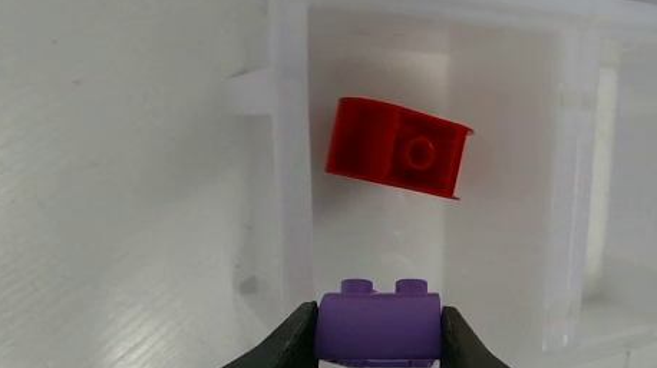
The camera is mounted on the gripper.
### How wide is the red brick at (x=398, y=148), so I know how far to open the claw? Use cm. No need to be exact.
3 cm

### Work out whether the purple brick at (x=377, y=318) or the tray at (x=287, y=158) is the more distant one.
The tray

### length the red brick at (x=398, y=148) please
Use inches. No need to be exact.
2 in

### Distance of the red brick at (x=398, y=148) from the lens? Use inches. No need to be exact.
9 in

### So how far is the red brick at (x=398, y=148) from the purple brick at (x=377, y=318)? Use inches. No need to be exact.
4 in

